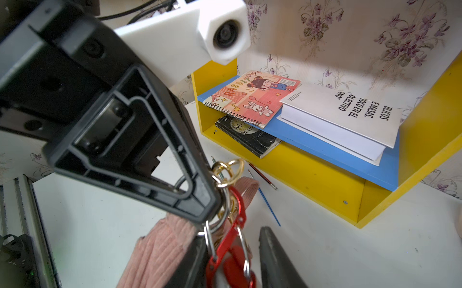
Query: How far is the fingertip position from the black book? A rough figure will do.
Result: 17 inches
Query: Is the pencil at [251, 164] leftward or rightward of the gripper?
Result: Right
Query: What's the along-axis gap between the gripper tips and the pencil at [251, 164]? A rough figure will do.
Result: 13 inches
